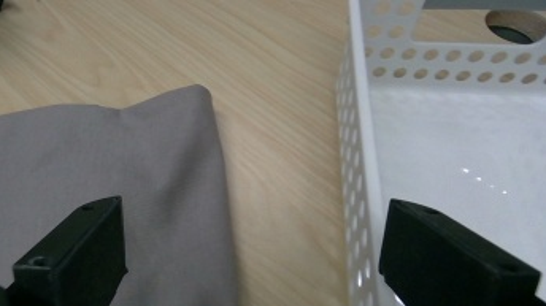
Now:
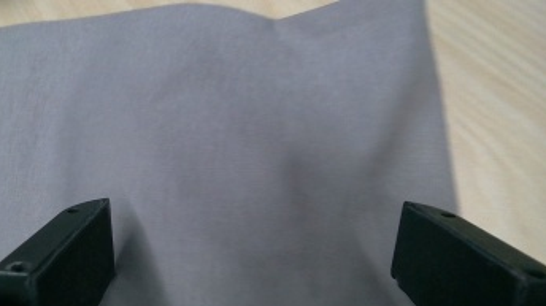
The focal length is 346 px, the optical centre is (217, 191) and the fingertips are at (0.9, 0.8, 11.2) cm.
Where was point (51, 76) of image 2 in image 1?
out of view
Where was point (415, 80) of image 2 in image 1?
[199, 141]
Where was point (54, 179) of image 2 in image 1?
out of view
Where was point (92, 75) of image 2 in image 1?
out of view
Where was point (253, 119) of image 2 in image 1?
[92, 176]
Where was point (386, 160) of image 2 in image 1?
[179, 192]
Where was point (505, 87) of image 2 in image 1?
[269, 138]
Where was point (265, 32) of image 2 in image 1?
[111, 119]
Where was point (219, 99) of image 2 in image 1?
[75, 165]
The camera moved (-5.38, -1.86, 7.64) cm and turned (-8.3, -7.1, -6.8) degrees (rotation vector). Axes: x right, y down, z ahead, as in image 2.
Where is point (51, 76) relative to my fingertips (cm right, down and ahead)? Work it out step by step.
Match in image 1: out of view, so can't triangulate
Depth ≈ 15.6 cm
Right of the camera = (x - centre x) * depth / focal length = (51 - 217) * 15.6 / 346 = -7.5 cm
Down from the camera = (y - centre y) * depth / focal length = (76 - 191) * 15.6 / 346 = -5.2 cm
From the fingertips = (right, down, depth) - fingertips = (-7.5, -5.2, 15.6) - (0.9, 0.8, 11.2) = (-8.4, -6.0, 4.4) cm
Between the fingers? no
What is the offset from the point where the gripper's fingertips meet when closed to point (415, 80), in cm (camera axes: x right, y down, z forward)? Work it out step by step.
Match in image 1: (199, 141)
Lens distortion: small
Corrected for the turn = (199, 141) rotated by (8.3, 7.1, 6.8) degrees = (251, 89)
Shift in x = 251 - 415 = -164 px
Pixels from centre = 251 - 217 = 34 px
Depth = (focal length * move right - pixels from centre * move ahead) / shift = (346 * (-5.38) - 34 * 7.64) / (-164) = (-1861.48 - 259.76) / (-164) = -2121.24 / (-164) = 12.9 cm
Right of the camera = (x - centre x) * depth / focal length = (415 - 217) * 12.9 / 346 = 7.4 cm
Down from the camera = (y - centre y) * depth / focal length = (80 - 191) * 12.9 / 346 = -4.1 cm
From the fingertips = (right, down, depth) - fingertips = (7.4, -4.1, 12.9) - (0.9, 0.8, 11.2) = (6.5, -4.9, 1.7) cm
Between the fingers? no
